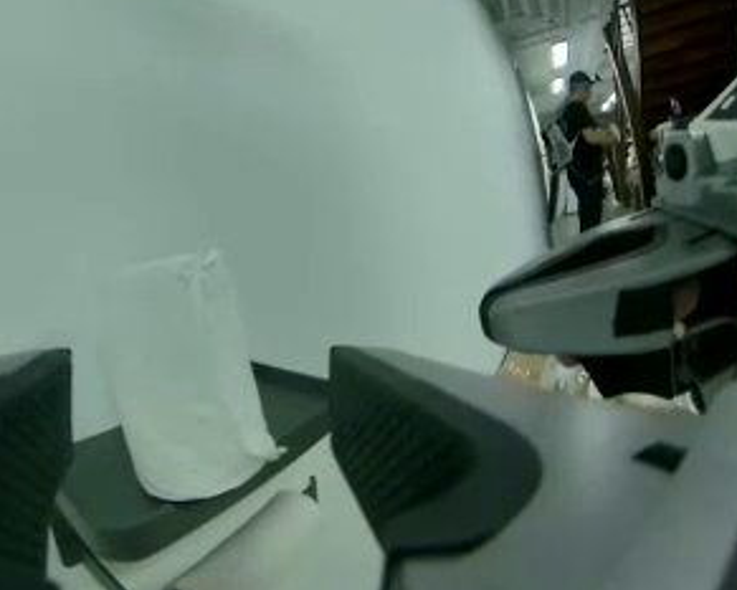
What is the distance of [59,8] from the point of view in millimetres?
135

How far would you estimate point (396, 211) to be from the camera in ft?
1.938

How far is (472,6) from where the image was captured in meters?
1.899

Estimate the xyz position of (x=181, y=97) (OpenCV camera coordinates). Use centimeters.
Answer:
(-13.2, -14.4, 23.3)

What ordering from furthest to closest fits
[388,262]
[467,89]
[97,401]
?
[467,89] → [388,262] → [97,401]

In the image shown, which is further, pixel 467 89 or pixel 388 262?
pixel 467 89

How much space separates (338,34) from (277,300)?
387 millimetres

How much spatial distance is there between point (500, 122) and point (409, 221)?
1583 mm

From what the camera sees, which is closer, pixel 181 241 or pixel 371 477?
pixel 371 477

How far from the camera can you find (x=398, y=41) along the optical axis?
693 millimetres

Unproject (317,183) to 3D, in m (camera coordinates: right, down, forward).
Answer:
(-0.049, -0.116, 0.400)

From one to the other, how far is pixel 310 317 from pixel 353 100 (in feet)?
0.988

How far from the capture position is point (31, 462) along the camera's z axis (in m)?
0.062

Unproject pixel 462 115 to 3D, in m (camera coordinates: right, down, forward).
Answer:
(0.305, -0.503, 1.110)

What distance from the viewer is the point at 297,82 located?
1.215 feet

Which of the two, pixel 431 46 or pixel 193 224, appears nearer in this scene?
pixel 193 224

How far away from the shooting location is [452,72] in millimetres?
1088

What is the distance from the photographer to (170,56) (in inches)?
8.68

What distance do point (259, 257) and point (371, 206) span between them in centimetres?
23.3

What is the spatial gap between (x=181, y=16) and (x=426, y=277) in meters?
0.564

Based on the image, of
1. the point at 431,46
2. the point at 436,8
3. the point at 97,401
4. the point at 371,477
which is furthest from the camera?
the point at 436,8

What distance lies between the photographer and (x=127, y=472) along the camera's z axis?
16.2 centimetres

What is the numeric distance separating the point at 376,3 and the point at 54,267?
729 millimetres
